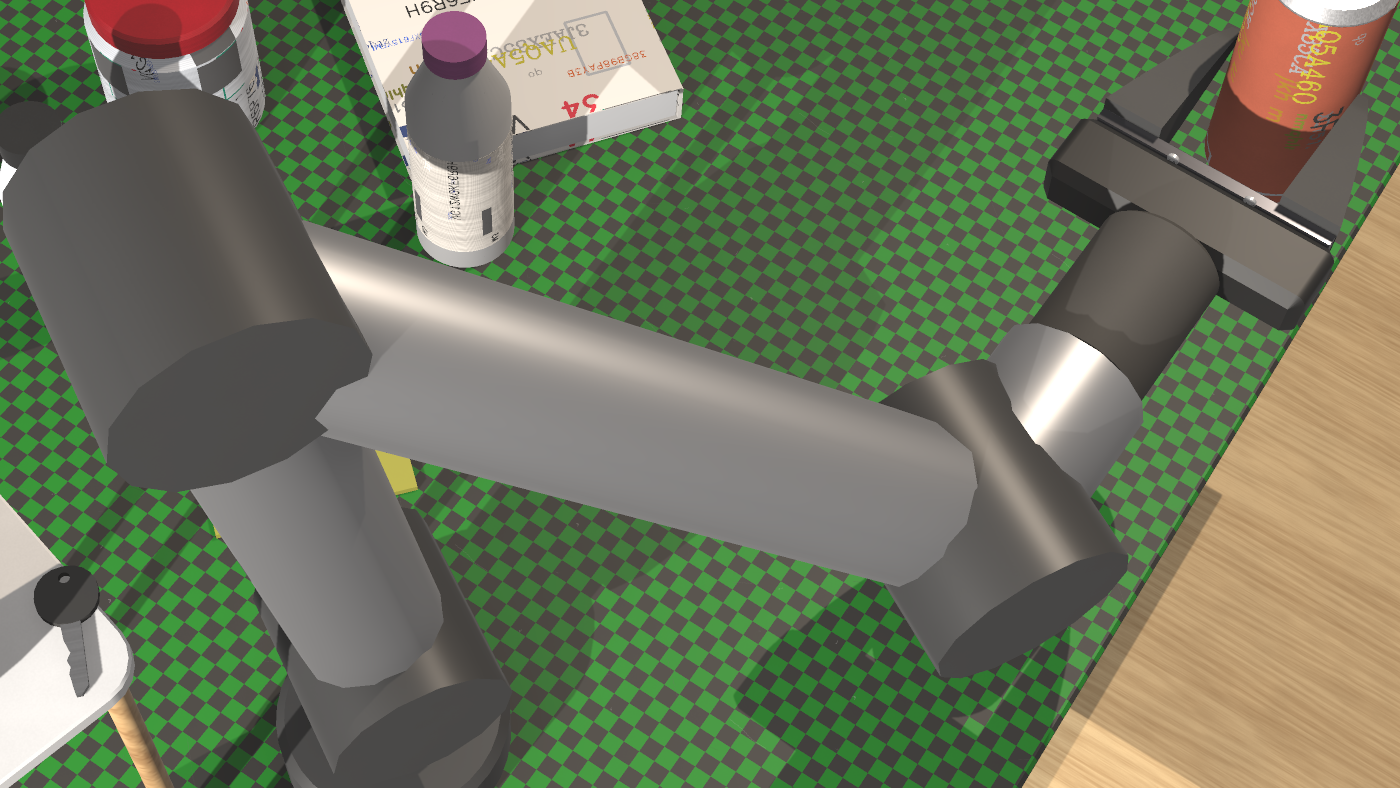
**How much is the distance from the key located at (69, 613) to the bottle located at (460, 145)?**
36.5 centimetres

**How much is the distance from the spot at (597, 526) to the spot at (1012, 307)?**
25.2 centimetres

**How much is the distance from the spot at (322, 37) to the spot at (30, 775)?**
43.6 centimetres

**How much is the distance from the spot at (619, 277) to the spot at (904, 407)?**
38.4 centimetres

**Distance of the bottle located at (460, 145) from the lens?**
103.5 centimetres

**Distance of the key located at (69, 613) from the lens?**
74.3 centimetres

